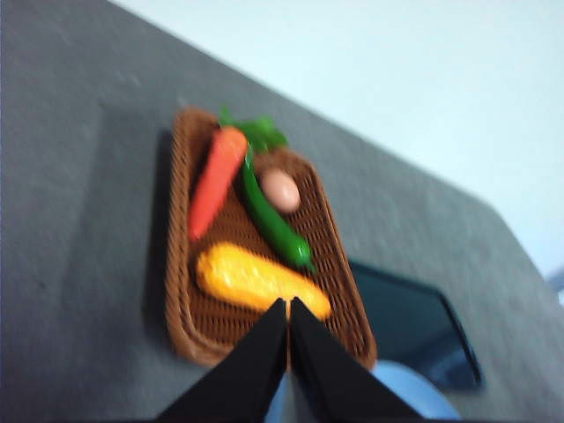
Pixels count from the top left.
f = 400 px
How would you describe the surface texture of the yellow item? The yellow item has a bumpy, uneven surface resembling kernels of corn.
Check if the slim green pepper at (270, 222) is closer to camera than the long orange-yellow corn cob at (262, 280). no
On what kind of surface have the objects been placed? The objects rest on a plain, dark grey surface.
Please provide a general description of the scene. A brown container holding several colourful items that resemble vegetables sits on a dark surface. A dark, tray-like object and a pale blue rounded object are partly visible beside it. The image is somewhat blurred and viewed at a tilted angle.
